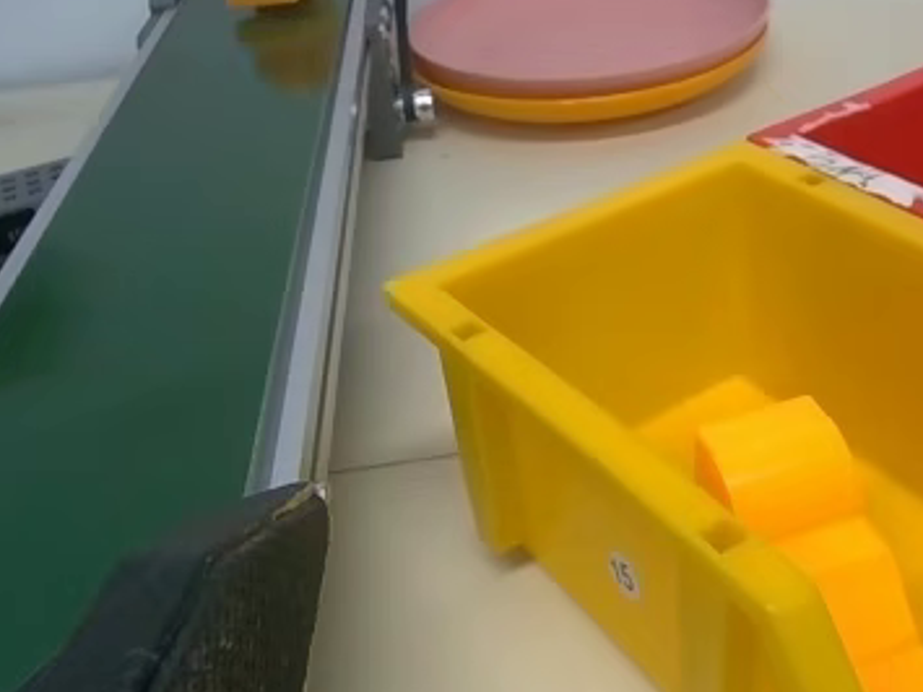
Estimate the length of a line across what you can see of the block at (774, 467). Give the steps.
True span ≈ 3.0 cm
Edge pixels: (757, 412), (794, 531)
Span in the image = √((794 − 757)² + (531 − 412)²) = 125 px
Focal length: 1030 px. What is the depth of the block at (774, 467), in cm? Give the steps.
Distance from the camera = focal length × true span ÷ span in the image = 1030 × 3.0 ÷ 125 = 24.7 cm
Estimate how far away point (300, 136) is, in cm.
36.0
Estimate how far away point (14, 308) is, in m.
0.284
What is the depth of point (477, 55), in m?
0.546
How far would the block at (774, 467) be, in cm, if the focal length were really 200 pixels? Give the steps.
Distance from the camera = focal length × true span ÷ span in the image = 200 × 3.0 ÷ 125 = 4.8 cm
